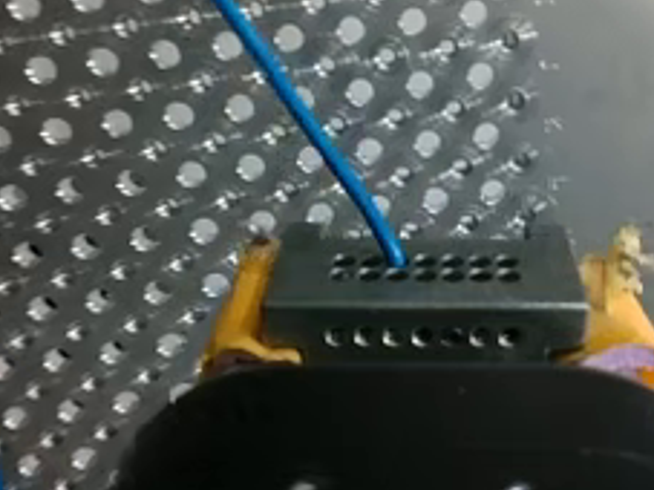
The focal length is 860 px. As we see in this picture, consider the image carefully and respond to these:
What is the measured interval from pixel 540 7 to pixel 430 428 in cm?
22.5

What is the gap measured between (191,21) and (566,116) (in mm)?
127

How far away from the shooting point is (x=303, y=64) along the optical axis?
28.3cm

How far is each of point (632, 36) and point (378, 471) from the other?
9.40 inches

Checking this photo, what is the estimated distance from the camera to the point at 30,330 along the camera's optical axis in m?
0.319

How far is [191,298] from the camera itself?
0.312 metres

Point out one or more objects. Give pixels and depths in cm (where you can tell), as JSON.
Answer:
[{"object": "blue cable", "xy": [278, 73]}, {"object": "black connector", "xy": [419, 283], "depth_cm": 11.7}]

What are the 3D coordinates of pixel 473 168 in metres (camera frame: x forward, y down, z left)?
(0.291, -0.026, -0.050)

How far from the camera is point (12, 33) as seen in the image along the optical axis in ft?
0.940

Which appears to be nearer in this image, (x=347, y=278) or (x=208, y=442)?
(x=208, y=442)

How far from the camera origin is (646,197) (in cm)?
29.0

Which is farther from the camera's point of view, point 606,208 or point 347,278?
point 606,208

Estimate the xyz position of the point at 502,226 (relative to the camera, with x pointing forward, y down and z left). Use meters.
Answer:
(0.297, -0.007, -0.061)

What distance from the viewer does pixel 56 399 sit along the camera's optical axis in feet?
1.073

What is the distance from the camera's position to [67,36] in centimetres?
28.5

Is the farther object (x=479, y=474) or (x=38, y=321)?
(x=38, y=321)

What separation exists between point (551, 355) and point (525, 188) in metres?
0.185

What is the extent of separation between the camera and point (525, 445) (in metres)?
0.073
